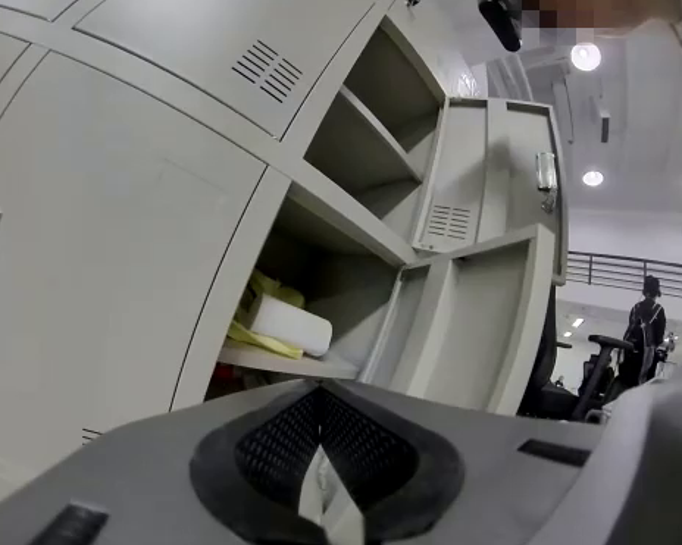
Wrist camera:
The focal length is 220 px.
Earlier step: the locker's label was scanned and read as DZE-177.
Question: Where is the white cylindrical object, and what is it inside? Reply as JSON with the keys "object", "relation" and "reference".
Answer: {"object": "white cylindrical object", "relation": "in", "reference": "open lower locker compartment"}

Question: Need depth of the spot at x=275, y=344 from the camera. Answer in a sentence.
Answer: That's 309 millimetres.

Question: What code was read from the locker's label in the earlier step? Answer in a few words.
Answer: DZE-177

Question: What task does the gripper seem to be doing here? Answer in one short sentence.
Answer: It seems to be putting something into or taking something out of an open locker.

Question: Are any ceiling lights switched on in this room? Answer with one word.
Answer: Yes

